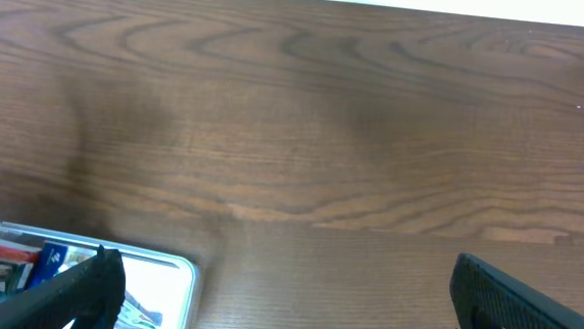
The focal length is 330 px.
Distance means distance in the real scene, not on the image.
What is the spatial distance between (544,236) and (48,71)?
28.30 inches

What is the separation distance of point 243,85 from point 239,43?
2.72 inches

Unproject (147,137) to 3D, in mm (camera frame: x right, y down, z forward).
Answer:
(-196, -37, 444)

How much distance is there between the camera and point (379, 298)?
1.345 ft

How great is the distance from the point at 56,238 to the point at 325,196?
0.323 m

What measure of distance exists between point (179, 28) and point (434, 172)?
42.4 centimetres

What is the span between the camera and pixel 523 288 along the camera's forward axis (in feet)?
0.239

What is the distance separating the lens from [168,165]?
0.436 m

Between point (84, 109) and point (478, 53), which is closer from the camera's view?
point (84, 109)

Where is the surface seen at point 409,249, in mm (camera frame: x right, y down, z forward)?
(151, 109, 427)

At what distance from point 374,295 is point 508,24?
46.9cm

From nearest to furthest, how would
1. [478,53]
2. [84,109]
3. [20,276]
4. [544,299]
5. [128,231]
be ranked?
[544,299], [20,276], [128,231], [84,109], [478,53]

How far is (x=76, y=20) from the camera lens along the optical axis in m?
0.481

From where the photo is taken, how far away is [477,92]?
489 mm

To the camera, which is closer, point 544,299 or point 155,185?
point 544,299

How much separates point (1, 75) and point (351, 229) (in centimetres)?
53.0

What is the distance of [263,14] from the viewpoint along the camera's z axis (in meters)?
0.502

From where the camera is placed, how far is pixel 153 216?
41.9 centimetres

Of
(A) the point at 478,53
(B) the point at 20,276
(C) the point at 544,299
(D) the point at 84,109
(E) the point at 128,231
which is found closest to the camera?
(C) the point at 544,299

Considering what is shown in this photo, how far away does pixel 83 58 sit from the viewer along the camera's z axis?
0.467 m

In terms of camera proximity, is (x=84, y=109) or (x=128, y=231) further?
(x=84, y=109)

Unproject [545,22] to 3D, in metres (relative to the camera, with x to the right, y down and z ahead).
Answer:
(0.407, -0.227, 0.528)

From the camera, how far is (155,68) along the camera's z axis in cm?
46.9
